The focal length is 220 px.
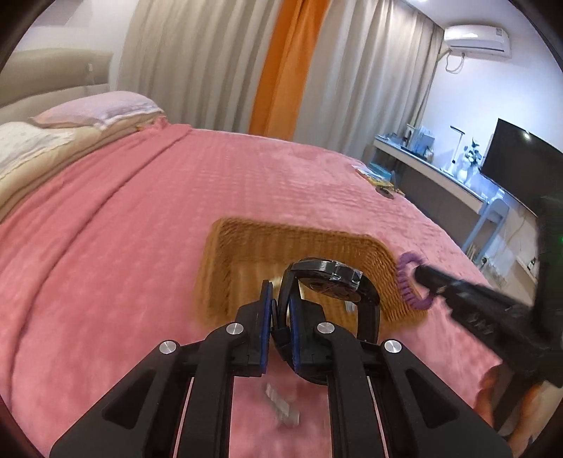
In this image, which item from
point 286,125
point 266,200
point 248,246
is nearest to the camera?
point 248,246

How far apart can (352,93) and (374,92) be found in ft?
0.808

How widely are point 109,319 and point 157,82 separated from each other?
207.8 centimetres

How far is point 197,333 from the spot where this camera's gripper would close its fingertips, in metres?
0.150

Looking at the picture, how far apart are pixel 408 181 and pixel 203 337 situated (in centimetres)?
238.8

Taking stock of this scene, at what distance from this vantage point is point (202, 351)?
64 millimetres

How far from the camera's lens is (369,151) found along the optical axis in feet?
6.740

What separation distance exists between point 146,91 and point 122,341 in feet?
7.028

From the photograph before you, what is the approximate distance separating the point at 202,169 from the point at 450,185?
145.3 cm

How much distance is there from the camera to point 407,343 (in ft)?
0.828

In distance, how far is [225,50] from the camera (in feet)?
4.242

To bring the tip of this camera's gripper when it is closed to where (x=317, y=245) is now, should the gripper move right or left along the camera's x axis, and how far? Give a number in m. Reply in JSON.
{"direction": "right", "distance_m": 0.060}

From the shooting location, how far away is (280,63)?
4.754ft

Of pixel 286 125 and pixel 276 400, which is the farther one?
pixel 286 125

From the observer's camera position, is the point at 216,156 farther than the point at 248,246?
Yes

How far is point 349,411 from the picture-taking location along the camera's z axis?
0.132ft

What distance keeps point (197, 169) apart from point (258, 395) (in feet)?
2.004

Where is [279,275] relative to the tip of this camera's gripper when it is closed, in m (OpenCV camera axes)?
(-0.002, 0.028, 0.187)

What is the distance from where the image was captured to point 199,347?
67 mm

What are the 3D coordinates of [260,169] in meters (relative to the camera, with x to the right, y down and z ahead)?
(-0.071, -0.218, 0.717)

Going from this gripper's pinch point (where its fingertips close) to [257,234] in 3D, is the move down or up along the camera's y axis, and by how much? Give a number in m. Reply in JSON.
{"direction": "up", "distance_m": 0.033}

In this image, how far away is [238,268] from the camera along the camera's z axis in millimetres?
310

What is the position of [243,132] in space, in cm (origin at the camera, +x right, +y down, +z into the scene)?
(-33.6, -89.8, 176.9)

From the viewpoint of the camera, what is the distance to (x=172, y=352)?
62mm

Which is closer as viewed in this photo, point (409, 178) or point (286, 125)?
point (286, 125)

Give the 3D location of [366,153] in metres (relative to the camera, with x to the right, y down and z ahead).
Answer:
(0.901, -0.838, 2.063)

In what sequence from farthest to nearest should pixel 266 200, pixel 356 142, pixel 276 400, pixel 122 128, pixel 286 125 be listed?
1. pixel 356 142
2. pixel 286 125
3. pixel 122 128
4. pixel 266 200
5. pixel 276 400
